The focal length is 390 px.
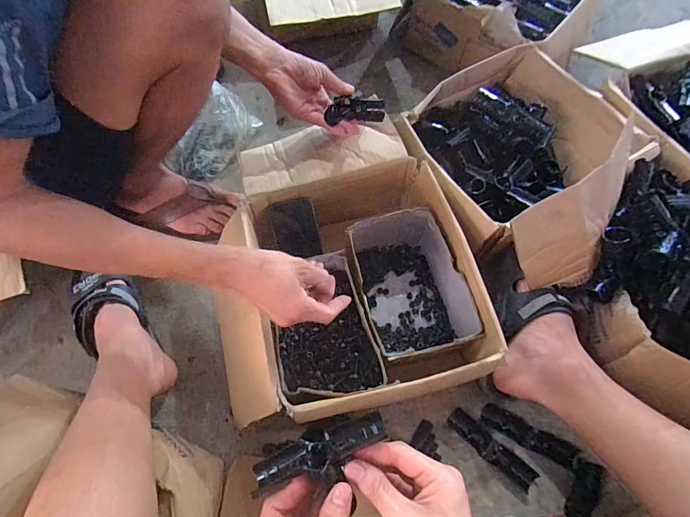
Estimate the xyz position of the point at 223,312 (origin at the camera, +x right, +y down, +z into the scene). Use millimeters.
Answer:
(-189, 83, 589)

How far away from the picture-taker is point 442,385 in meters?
0.48

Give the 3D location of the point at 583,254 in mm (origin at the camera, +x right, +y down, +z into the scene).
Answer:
(324, -5, 565)

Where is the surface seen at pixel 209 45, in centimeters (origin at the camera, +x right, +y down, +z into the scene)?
(-12.6, -19.8, 35.2)

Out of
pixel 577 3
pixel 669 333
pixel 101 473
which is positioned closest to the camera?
pixel 101 473

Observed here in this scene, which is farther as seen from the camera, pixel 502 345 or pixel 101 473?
pixel 502 345

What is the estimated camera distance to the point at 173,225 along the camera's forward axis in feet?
2.21

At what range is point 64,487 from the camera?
34.2 centimetres

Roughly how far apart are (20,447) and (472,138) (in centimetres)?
77.9

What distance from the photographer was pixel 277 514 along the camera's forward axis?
0.32 m

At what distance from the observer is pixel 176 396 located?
58.3 centimetres

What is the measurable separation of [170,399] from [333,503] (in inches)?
14.67

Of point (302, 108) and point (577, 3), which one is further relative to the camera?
point (577, 3)

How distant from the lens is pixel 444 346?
0.53 meters

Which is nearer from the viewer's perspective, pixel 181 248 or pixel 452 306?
pixel 181 248

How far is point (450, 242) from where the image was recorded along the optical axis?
59.5cm

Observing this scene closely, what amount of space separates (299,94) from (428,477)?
51.5 cm

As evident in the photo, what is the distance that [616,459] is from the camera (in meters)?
0.48

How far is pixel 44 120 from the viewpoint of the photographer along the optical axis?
315mm

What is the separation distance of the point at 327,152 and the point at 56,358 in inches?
21.75

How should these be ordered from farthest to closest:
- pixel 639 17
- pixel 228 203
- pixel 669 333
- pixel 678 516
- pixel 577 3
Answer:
pixel 639 17 > pixel 577 3 > pixel 228 203 > pixel 669 333 > pixel 678 516

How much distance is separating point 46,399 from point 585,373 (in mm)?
673

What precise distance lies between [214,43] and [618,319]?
597 mm
